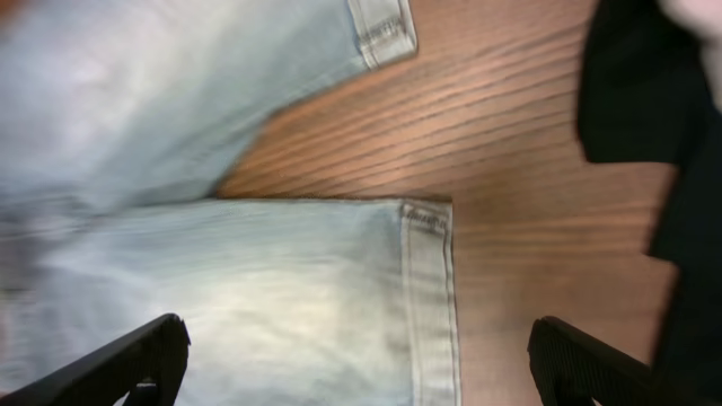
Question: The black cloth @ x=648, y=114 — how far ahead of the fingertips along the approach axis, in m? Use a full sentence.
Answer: In the pointing direction, the distance still to close between the jaws and the black cloth @ x=648, y=114 is 0.147 meters.

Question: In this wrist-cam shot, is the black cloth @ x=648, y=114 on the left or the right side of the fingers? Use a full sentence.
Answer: In this image, the black cloth @ x=648, y=114 sits on the gripper's right.

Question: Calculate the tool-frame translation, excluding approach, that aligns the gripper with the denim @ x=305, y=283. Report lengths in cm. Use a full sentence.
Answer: In the gripper's frame, pointing the fingers straight at the denim @ x=305, y=283 calls for a shift of 4.6 centimeters left and 12.4 centimeters down.

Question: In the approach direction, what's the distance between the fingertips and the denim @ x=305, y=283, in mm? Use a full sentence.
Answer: Along the tool axis, the denim @ x=305, y=283 sits beyond the tool tip by 185 millimeters.

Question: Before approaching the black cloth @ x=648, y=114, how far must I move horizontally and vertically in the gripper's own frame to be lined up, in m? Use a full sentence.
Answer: In gripper coordinates, pointing the fingers straight at the black cloth @ x=648, y=114 calls for a shift of 0.172 meters right and 0.029 meters up.

